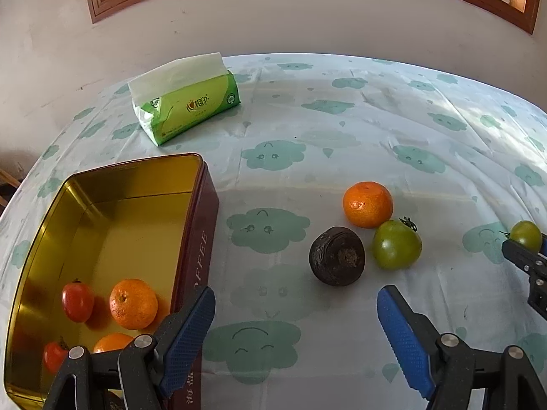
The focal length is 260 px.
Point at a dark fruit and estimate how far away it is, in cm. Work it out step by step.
Location: (337, 252)
Edge pixels: (337, 227), (337, 286)
Apparent size = 286 - 227 = 59 px
Real size ≈ 4.0 cm
Distance from the camera = focal length * real size / apparent size = 260 * 4.0 / 59 = 17.6 cm
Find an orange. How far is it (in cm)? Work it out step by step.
Location: (367, 201)
Edge pixels: (342, 205), (393, 205)
Apparent size = 393 - 342 = 51 px
Real size ≈ 4.0 cm
Distance from the camera = focal length * real size / apparent size = 260 * 4.0 / 51 = 20.4 cm
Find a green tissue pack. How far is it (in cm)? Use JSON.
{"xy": [175, 96], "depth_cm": 26.5}
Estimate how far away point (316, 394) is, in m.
0.134
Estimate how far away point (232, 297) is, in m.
0.175
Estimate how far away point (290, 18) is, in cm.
57.2
